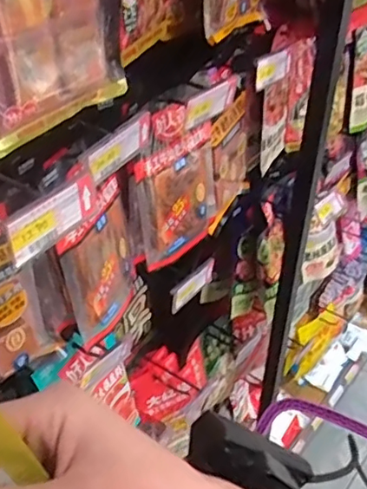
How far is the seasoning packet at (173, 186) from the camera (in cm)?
78.2
